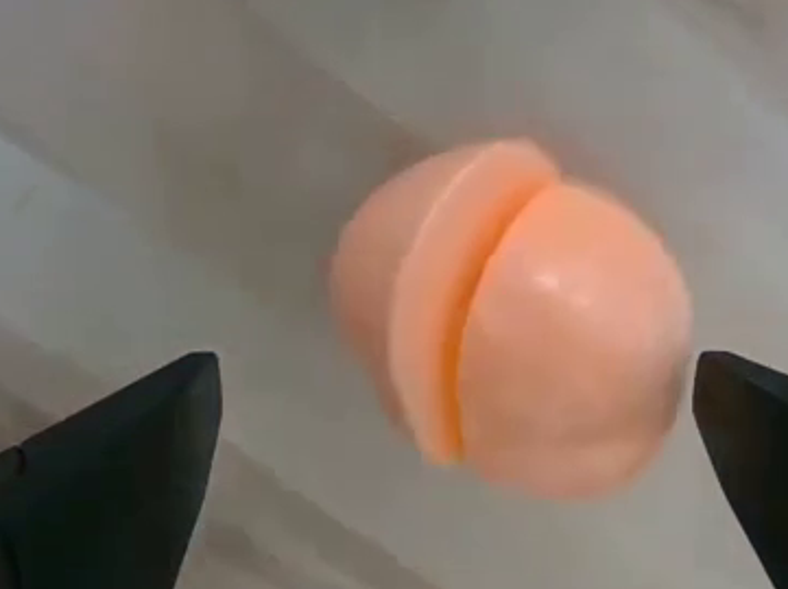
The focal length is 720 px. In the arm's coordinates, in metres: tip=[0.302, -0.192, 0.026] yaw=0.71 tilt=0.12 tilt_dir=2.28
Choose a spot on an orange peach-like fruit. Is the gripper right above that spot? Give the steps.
Orange peach-like fruit: pixel (514, 317)
Going straight down, the gripper lands at: (479, 383)
Gap right in the picture: about 0.003 m
Gap up in the picture: about 0.013 m
Picture right, in the arm's axes = (cos(yaw), sin(yaw)) = (cos(0.71), sin(0.71)) = (0.758, 0.652)
Picture up, in the arm's axes = (-sin(yaw), cos(yaw)) = (-0.652, 0.758)
Move = gap right * picture right + gap up * picture up = 0.003 * (0.758, 0.652) + 0.013 * (-0.652, 0.758) = (-0.006, 0.012) m
New position = tip + move = (0.302, -0.192) + (-0.006, 0.012) = (0.296, -0.180) m
Distance to move = sqrt((-0.006)^2 + 0.012^2) = 0.013 m
Lined up (within 0.02 m)? 0.013 < 0.02, so yes
